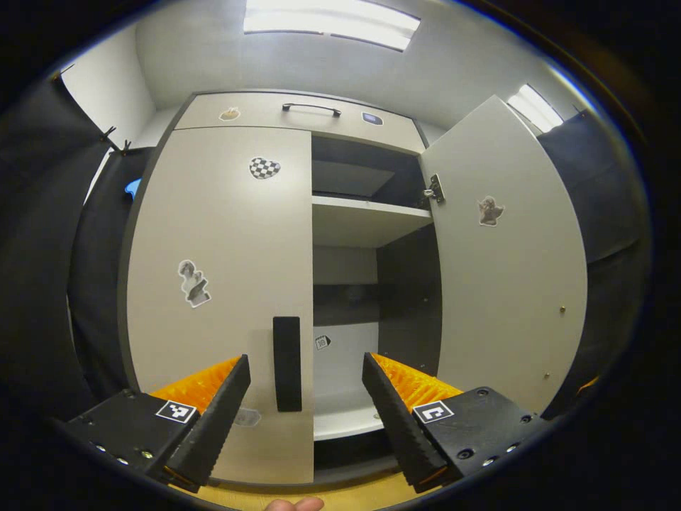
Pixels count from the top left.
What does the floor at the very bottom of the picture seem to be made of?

It seems to be made of light, yellowish wood or a wood-look material.

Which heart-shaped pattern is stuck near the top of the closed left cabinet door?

a black-and-white checkered one

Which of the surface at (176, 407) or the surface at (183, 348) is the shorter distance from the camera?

The surface at (176, 407).

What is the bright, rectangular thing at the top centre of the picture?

a ceiling light

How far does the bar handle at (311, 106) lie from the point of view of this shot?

33 centimetres.

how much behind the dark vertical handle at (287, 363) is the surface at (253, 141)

8 centimetres.

